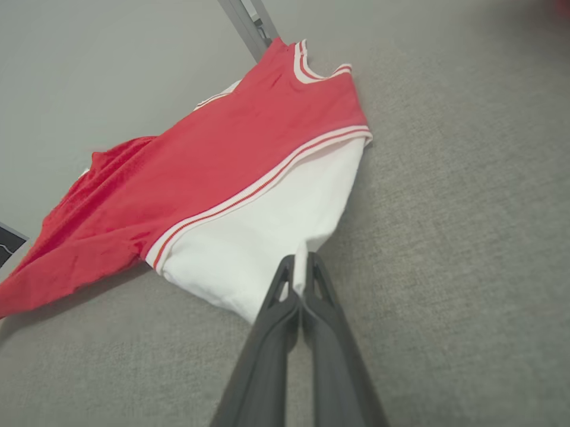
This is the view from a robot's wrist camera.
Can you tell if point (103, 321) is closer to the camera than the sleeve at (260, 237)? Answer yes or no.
no
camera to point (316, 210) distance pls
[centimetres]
16.3 cm
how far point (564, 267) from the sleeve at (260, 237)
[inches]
5.3 in
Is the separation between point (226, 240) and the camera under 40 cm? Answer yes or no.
yes
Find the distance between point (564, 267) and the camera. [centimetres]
9.8 cm
